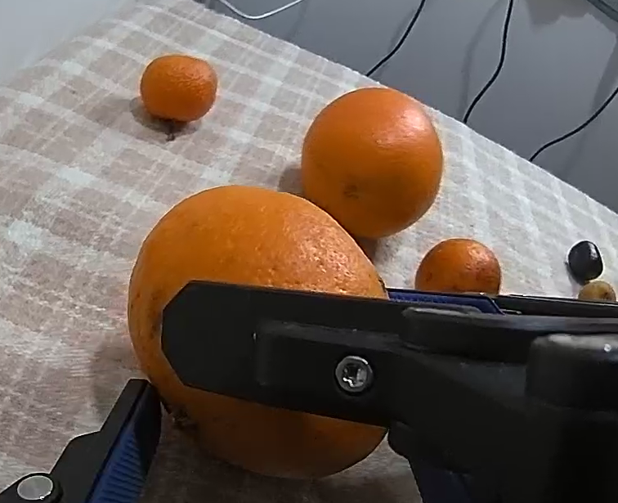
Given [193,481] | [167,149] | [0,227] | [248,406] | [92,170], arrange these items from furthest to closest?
[167,149] > [92,170] > [0,227] > [193,481] > [248,406]

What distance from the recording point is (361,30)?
0.530m

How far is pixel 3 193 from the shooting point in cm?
16.4

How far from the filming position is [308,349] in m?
0.067

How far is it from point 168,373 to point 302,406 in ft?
0.133

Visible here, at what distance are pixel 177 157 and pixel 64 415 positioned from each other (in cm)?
13.5

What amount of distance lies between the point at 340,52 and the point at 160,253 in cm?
50.8

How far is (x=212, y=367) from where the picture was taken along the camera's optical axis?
0.262 ft

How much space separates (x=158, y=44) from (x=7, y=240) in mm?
190

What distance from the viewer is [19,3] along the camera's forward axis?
19.1 cm

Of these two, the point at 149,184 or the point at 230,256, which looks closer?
the point at 230,256

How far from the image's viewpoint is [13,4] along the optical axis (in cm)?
18.7

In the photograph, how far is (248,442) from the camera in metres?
0.094

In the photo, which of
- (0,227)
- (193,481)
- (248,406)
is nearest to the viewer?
(248,406)

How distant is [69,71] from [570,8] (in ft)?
1.697

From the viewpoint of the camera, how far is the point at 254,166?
0.241 metres

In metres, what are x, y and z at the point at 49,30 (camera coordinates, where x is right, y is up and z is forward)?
(-0.144, 0.125, 0.235)

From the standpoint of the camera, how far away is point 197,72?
0.226 metres

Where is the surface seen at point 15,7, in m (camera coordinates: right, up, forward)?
(-0.139, 0.118, 0.190)

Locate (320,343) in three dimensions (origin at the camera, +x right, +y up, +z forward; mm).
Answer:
(2, -12, 66)

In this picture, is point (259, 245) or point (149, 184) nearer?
point (259, 245)

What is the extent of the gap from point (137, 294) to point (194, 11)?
0.315m

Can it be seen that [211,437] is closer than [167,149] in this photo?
Yes
